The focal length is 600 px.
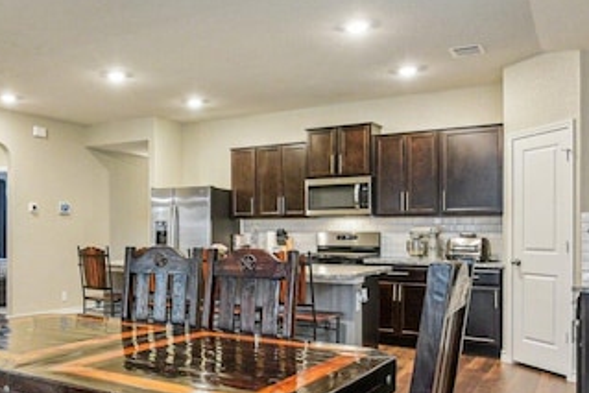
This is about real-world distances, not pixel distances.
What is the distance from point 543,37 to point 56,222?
5.67 metres

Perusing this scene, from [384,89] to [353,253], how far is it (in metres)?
1.82

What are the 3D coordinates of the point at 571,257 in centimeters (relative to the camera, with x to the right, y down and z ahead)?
(206, 49, 505)

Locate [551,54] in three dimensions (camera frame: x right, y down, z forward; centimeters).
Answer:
(200, -112, 539)

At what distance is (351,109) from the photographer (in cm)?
725

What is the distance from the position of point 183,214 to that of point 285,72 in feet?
7.82

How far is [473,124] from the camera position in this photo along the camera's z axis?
670 centimetres

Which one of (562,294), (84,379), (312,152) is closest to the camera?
(84,379)

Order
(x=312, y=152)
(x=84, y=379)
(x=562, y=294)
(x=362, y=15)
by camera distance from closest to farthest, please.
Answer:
(x=84, y=379)
(x=362, y=15)
(x=562, y=294)
(x=312, y=152)

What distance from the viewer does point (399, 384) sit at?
14.9ft

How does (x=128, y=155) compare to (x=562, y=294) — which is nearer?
(x=562, y=294)

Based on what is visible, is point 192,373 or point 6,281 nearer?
point 192,373

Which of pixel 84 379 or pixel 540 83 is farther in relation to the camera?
pixel 540 83

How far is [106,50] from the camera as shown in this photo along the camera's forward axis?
15.7 ft

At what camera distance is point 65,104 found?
6.63 m

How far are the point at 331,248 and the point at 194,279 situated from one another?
463cm

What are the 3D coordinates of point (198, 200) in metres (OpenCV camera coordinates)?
(-1.18, 0.05, 7.16)

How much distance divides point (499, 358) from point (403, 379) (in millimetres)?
1452

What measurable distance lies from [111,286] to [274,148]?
282cm

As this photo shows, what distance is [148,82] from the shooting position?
586cm

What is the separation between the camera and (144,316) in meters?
2.71

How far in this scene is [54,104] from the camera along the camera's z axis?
6.61 metres

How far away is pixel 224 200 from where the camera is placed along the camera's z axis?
24.5ft
